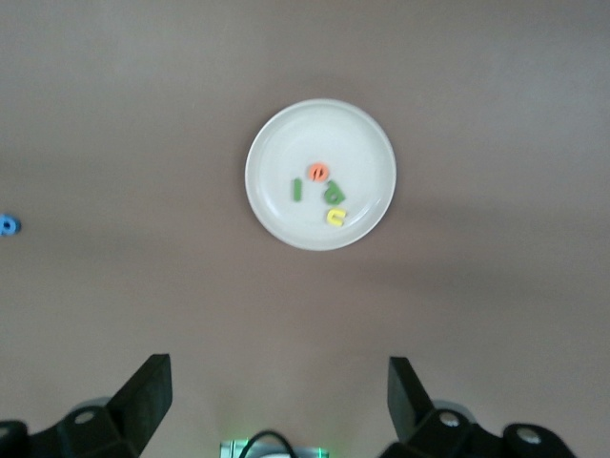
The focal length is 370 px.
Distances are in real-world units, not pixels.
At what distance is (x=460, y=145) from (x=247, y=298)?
1.237ft

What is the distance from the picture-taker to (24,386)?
2.031 feet

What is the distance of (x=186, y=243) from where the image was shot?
541 millimetres

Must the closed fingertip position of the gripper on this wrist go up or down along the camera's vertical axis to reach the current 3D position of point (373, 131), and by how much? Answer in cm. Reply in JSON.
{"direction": "up", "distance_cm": 18.7}

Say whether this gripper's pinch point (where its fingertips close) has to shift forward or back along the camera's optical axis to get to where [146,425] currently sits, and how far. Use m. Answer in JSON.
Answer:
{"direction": "back", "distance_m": 0.037}

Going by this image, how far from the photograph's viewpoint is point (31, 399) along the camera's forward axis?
2.055 ft

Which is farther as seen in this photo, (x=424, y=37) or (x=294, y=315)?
(x=294, y=315)

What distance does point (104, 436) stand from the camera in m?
0.098

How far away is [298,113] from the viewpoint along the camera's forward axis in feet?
1.550

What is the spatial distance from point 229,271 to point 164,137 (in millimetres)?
209

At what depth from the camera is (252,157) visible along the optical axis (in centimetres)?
48.2

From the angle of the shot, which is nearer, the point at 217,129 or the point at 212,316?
the point at 217,129

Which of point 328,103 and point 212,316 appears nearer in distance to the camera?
point 328,103

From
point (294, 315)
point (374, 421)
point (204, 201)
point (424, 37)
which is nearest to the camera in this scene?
point (424, 37)

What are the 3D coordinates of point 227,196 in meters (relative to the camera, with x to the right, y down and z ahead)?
(-0.112, -0.048, 0.518)

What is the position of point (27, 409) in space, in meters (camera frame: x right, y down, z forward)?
(-0.485, 0.310, 0.633)

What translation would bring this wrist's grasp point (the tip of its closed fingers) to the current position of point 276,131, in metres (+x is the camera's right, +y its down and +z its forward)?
(-0.029, -0.189, 0.317)

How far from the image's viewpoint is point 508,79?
0.471 m

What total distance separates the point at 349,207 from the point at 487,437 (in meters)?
0.423

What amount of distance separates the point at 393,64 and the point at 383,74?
1.7 cm

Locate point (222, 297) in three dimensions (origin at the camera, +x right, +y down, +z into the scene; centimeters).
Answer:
(-13.0, 10.2, 56.6)

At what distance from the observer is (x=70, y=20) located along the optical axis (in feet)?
1.487

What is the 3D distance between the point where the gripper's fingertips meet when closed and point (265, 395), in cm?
51.0

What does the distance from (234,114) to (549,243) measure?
48.5 centimetres

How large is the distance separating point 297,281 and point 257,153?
0.655 ft

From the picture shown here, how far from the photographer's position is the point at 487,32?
455 mm

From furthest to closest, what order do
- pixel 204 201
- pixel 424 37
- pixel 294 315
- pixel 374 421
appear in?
pixel 374 421 > pixel 294 315 > pixel 204 201 > pixel 424 37
